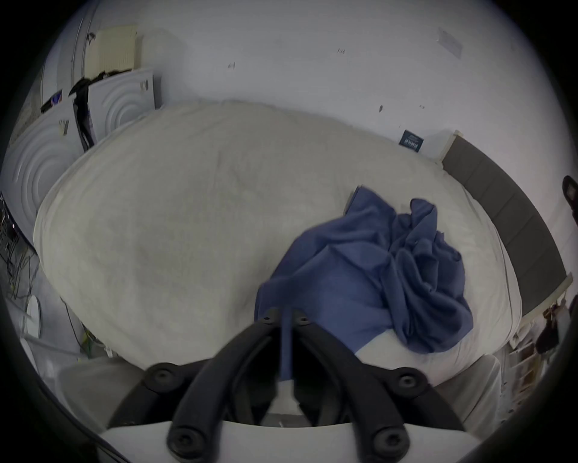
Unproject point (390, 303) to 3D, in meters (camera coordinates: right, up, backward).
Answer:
(0.153, -0.108, -0.215)

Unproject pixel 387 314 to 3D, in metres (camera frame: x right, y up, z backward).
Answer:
(0.150, -0.126, -0.215)

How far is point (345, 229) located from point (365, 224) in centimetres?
4.3

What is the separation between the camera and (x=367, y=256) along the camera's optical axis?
235mm

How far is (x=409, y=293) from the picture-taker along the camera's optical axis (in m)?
0.211

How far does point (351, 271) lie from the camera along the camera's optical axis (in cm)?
23.2

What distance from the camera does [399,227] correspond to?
283mm

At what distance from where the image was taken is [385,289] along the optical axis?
0.740 ft

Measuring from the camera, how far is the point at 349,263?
236 millimetres

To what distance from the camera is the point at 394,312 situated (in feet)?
0.681

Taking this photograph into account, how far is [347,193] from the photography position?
0.364 m

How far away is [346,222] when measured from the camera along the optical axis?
0.884ft

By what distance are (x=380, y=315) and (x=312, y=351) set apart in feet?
0.677

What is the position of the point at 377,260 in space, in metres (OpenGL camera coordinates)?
(0.134, -0.042, -0.234)
